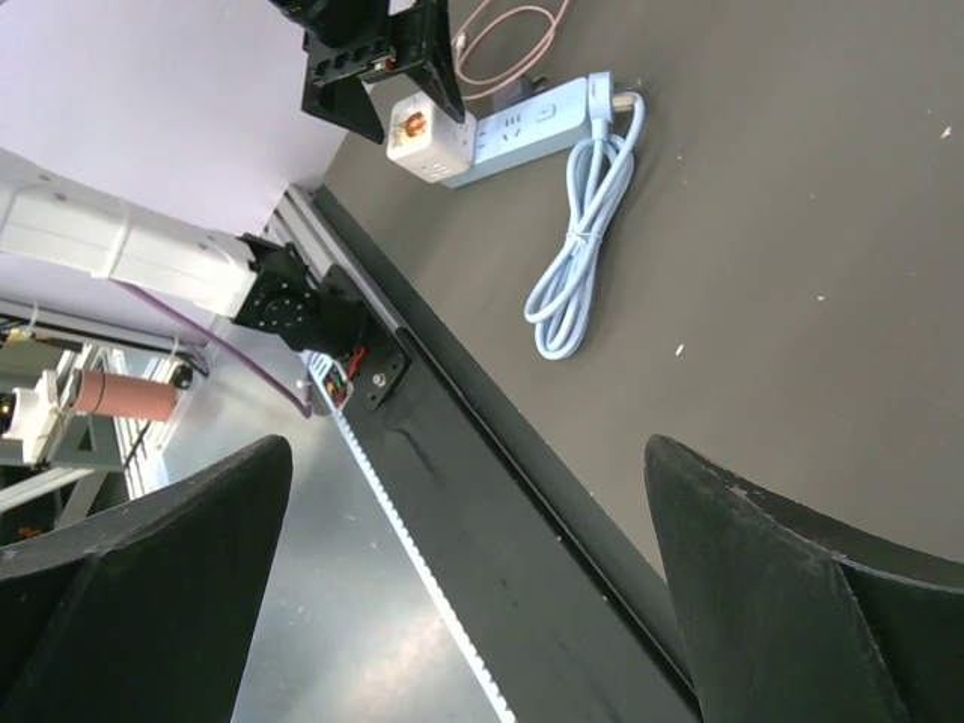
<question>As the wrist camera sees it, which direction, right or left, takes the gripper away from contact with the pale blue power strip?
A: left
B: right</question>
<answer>A</answer>
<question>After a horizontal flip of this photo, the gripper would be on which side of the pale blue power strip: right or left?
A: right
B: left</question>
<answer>A</answer>
